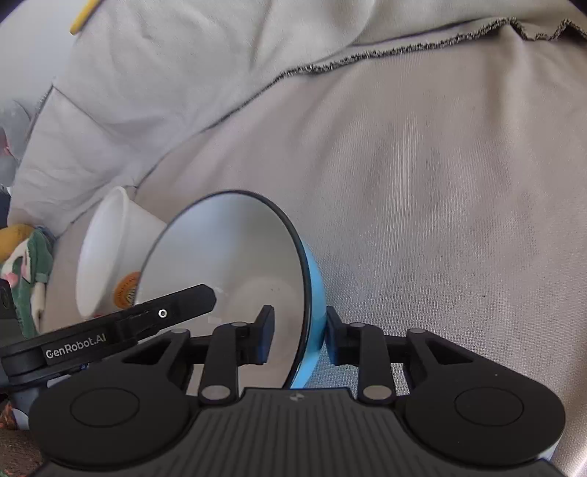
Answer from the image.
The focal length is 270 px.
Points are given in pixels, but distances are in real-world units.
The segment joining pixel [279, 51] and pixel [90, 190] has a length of 60.2 centimeters.
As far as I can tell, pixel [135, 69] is 29.0 centimeters from the camera.
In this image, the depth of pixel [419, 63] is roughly 21.6 centimeters.
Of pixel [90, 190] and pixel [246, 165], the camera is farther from pixel [90, 190].
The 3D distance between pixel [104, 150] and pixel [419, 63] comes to 58.5 centimeters.
